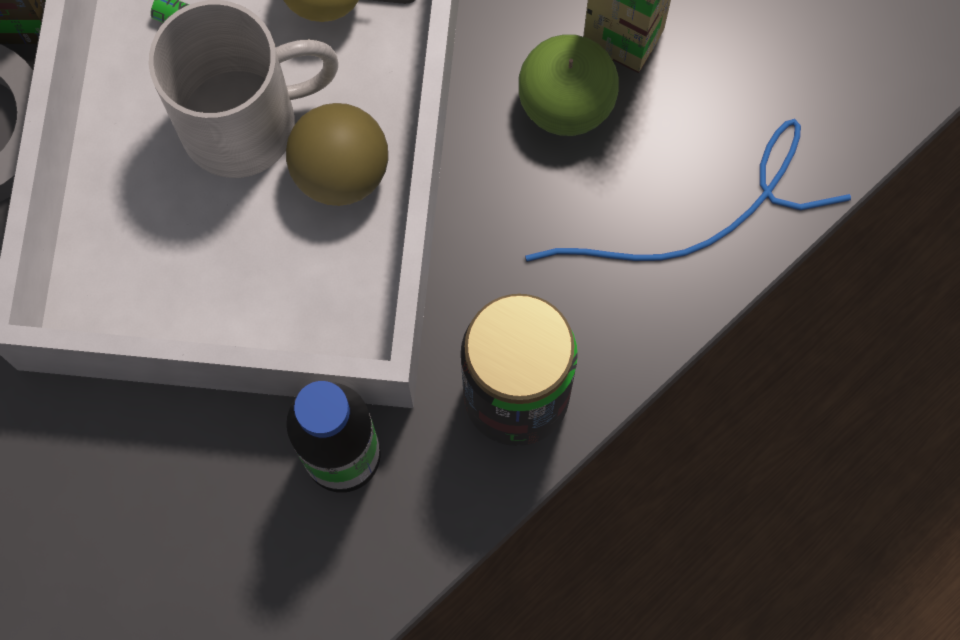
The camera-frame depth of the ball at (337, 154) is 111.1 cm.
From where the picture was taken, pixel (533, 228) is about 116.8 cm away.
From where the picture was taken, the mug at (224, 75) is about 119.1 cm away.
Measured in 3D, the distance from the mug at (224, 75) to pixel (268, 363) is 23.2 cm.
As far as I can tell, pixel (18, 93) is 117.0 cm from the camera.
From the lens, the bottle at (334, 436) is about 100.3 cm away.
